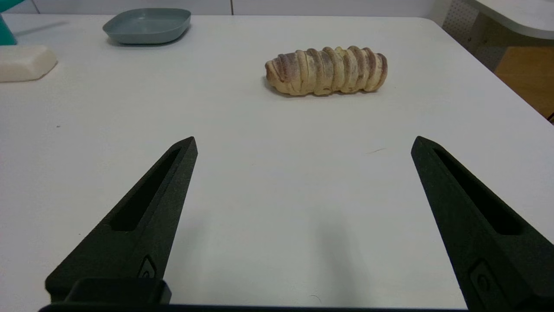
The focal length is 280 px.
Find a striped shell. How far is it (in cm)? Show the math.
Location: (347, 70)
Endpoints: (266, 75), (386, 66)
Apparent size = sqrt((386 - 266)^2 + (75 - 66)^2) = 120 px
Actual size ≈ 14.4 cm
Depth = focal length * actual size / apparent size = 280 * 14.4 / 120 = 33.6 cm
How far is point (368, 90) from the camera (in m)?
0.35
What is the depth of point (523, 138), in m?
0.29
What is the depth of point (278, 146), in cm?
28.0
